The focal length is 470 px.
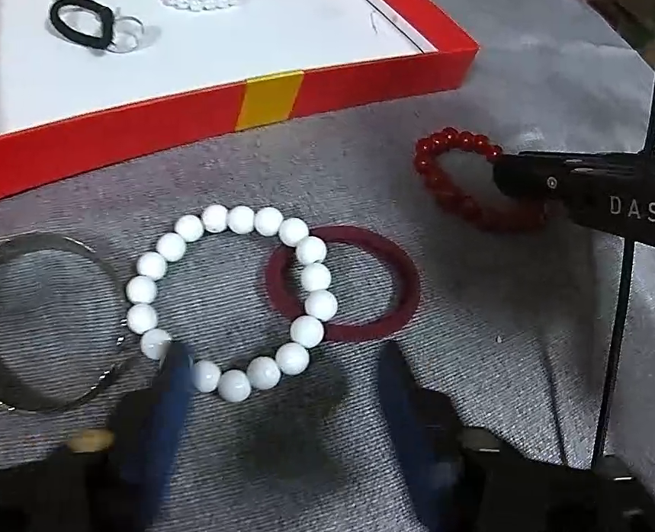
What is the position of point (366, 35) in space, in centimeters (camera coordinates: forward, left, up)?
(25.3, -2.6, 13.5)

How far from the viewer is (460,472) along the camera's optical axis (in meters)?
0.078

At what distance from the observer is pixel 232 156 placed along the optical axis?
18.3 centimetres

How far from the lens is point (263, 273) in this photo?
0.159m

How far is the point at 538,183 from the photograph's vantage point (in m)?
0.188

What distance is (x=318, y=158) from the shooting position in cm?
19.2

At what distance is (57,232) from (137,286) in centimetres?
4.2

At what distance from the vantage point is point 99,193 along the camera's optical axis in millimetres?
160

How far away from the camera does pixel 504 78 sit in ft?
0.898

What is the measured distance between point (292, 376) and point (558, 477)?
88 millimetres

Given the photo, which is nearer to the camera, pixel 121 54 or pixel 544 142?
pixel 121 54

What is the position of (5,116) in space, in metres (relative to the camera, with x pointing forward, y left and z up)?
(0.165, 0.142, 0.065)

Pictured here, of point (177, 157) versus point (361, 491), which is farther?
point (177, 157)

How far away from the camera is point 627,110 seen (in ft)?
1.031

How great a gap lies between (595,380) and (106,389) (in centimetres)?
18.3

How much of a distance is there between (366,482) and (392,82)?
6.90 inches

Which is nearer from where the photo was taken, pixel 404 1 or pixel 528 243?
pixel 528 243
